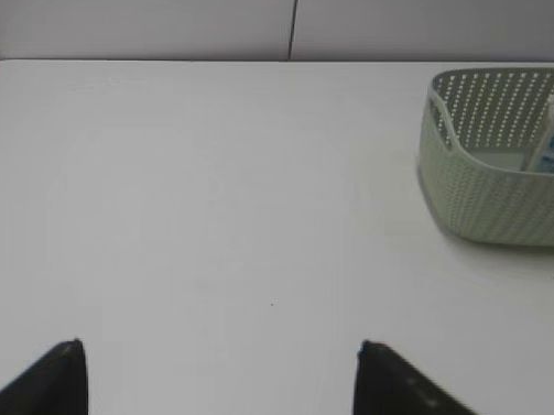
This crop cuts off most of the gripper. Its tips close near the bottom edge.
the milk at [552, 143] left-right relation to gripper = right
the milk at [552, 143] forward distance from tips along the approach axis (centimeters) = 34
